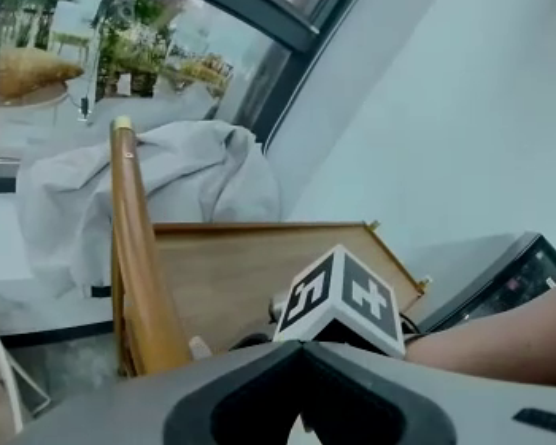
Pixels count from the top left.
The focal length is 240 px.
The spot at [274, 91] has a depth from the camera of 78.3 centimeters.
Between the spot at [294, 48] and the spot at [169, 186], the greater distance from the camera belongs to the spot at [294, 48].
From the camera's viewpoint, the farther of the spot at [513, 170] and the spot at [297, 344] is the spot at [513, 170].
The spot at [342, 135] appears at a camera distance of 63.3 centimeters.
